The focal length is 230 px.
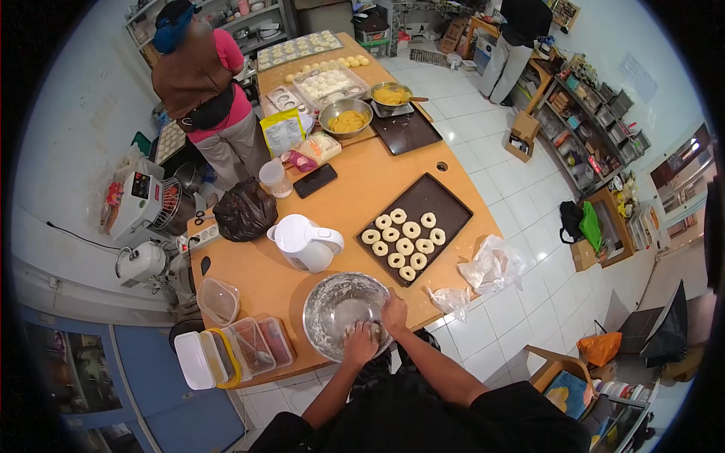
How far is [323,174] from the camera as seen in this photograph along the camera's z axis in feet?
2.787

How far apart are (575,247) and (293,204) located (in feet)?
6.985

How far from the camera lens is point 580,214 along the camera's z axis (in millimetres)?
1415

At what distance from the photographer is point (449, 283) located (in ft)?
2.401

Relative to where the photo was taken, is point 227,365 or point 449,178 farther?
point 449,178

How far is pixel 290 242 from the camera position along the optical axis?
0.575 m

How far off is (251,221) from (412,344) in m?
0.634

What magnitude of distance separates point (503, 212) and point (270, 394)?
2.148 meters

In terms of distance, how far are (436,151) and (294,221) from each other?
648 mm

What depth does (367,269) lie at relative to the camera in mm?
751

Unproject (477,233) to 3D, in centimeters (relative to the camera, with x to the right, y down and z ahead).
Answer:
(40.1, -0.6, 77.6)

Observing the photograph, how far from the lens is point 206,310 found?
664 mm

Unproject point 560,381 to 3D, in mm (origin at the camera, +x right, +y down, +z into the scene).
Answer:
(1090, 825, 757)

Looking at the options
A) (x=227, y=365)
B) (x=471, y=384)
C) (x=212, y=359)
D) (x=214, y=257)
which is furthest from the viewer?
(x=214, y=257)

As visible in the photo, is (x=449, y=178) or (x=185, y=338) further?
(x=449, y=178)

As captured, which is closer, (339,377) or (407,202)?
(339,377)

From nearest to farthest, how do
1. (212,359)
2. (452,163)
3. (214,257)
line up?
(212,359)
(214,257)
(452,163)

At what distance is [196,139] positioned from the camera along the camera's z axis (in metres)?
0.871

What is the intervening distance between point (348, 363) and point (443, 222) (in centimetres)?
55.0

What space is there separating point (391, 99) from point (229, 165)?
3.590 ft

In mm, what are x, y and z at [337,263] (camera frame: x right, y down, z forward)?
(-99, 96, 768)

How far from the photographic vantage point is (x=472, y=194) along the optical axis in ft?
2.656

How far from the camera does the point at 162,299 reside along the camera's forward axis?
1271 mm
